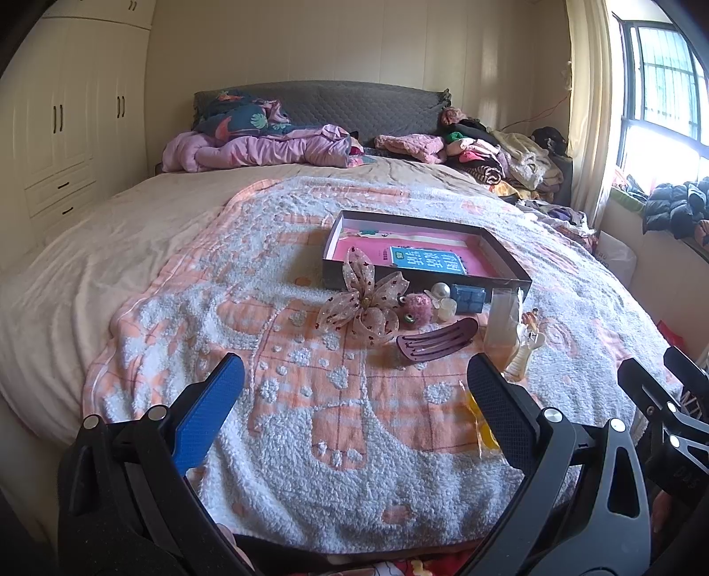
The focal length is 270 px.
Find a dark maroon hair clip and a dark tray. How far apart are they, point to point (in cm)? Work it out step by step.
Dark maroon hair clip: at (437, 341), depth: about 27.5 cm
Dark tray: at (426, 279), depth: about 33.6 cm
Gap across the image: about 6.6 cm
Depth gap = 33.6 - 27.5 = 6.1 cm
Straight-line distance = sqrt(gap across the image^2 + depth gap^2) = sqrt(6.6^2 + 6.1^2) = 9.0 cm
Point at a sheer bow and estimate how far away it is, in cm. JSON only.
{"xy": [364, 306], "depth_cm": 29.3}
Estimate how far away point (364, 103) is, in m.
1.81
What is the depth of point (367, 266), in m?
0.29
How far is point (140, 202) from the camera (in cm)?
75.3
